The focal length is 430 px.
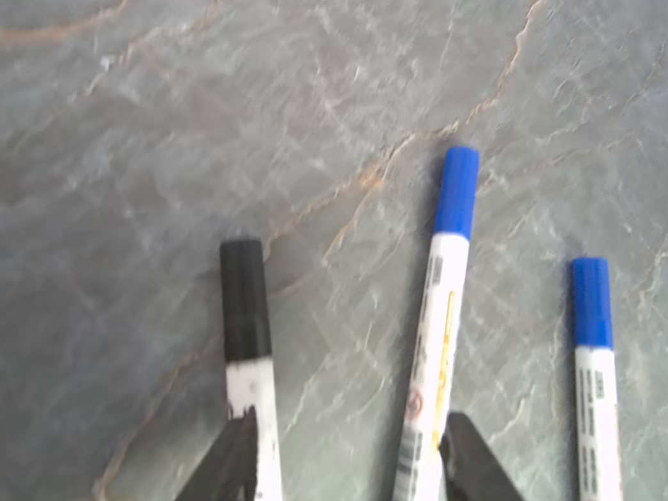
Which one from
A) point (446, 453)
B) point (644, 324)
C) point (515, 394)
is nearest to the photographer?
point (446, 453)

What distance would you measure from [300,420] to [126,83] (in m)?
0.117

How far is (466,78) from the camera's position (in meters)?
0.183

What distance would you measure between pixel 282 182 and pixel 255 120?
2.3 cm

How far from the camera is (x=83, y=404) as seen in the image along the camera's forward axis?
0.126 meters

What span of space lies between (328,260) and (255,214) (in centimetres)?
3.0

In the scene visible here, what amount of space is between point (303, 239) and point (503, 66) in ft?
0.406

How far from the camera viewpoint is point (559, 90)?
201 millimetres

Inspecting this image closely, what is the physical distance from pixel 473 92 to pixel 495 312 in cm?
8.8

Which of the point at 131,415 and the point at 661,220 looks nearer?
the point at 131,415

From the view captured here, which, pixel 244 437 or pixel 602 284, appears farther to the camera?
pixel 602 284

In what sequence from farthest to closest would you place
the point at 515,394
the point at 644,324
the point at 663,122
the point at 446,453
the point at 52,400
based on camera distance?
the point at 663,122
the point at 644,324
the point at 515,394
the point at 446,453
the point at 52,400

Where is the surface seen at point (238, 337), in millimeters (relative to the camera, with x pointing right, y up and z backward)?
(-28, -23, -131)

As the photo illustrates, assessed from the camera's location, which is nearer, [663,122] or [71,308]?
[71,308]

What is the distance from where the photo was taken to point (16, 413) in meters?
0.121

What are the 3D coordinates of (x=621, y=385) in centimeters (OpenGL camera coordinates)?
(12.4, -5.3, -19.0)

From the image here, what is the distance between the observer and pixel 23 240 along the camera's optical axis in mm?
125

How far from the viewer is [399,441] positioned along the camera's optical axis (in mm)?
155

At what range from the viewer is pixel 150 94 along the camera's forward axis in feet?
0.458

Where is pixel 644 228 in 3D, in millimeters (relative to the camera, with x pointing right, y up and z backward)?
(151, 11, -207)

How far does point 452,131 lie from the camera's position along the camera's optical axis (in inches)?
6.99

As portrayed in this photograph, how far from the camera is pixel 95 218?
131mm

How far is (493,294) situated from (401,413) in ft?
0.188
